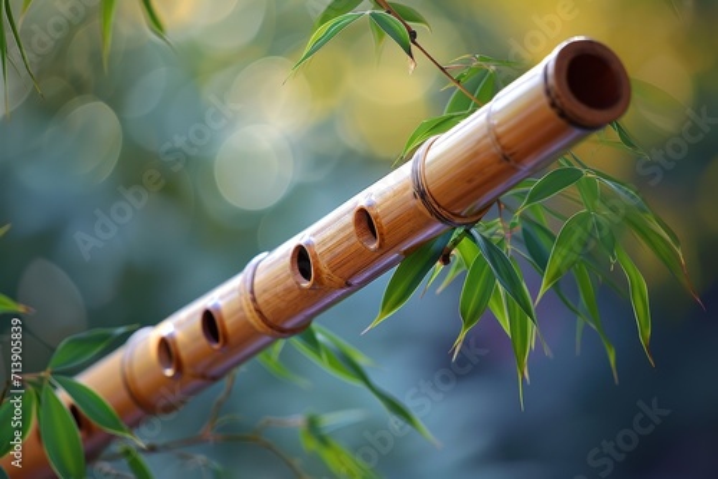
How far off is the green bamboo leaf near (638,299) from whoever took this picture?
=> 0.574 m
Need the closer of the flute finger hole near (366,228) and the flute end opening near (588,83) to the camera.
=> the flute end opening
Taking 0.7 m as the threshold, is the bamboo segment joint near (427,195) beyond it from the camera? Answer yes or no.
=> no
